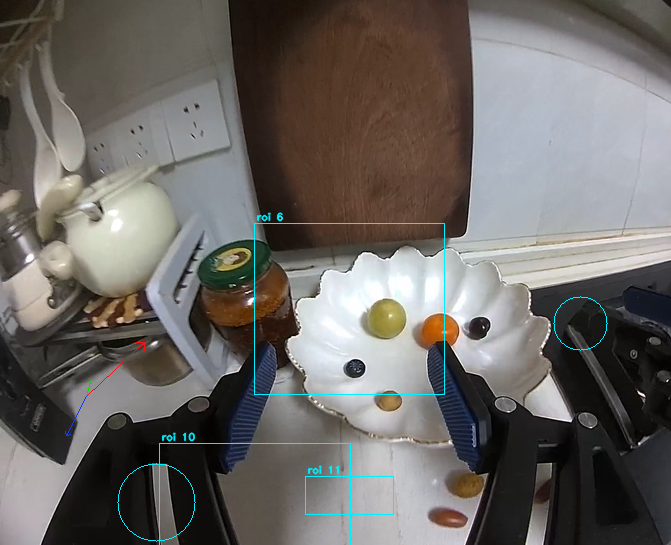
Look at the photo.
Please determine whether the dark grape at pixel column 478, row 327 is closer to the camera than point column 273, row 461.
no
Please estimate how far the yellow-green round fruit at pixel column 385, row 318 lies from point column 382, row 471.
17.6cm
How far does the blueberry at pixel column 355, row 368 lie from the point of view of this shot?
32.2cm
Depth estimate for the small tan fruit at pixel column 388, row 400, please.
27.7cm
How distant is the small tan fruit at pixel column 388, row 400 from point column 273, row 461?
13.5cm
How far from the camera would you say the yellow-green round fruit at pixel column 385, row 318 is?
34.9cm
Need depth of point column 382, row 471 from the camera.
23.8cm
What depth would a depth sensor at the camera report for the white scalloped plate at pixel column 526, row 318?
29.6cm
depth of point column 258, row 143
31.7cm
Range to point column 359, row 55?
25.9cm
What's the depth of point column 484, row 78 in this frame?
28.4cm
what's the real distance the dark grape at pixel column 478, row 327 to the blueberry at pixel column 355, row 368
15.7cm
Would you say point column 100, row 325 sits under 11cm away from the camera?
no
